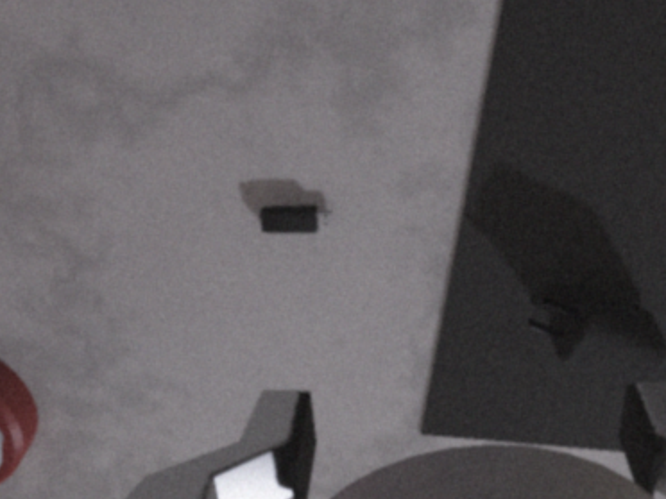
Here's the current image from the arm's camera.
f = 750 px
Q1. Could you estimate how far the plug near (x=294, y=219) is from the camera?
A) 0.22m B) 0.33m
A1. B

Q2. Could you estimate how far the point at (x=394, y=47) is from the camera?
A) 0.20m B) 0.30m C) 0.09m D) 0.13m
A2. B

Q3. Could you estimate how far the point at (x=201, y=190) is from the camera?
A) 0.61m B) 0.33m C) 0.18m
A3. B

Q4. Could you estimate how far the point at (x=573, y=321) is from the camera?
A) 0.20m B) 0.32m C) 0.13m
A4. B

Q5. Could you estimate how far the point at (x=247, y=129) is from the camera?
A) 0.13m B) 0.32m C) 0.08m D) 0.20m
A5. B

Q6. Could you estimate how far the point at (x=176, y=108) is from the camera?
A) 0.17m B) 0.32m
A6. B

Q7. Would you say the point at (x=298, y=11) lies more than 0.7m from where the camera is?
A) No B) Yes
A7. A

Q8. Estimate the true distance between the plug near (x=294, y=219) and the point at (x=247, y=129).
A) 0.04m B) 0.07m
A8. A

